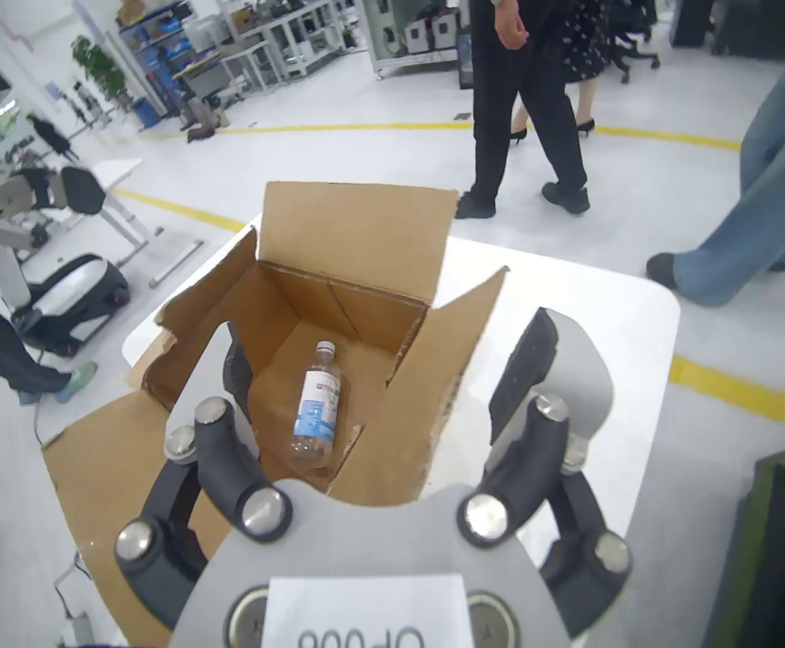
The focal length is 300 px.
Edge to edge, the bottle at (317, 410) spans 2.1 inches.
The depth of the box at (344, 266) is 14.5 inches.
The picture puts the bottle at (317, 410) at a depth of 16.0 inches.
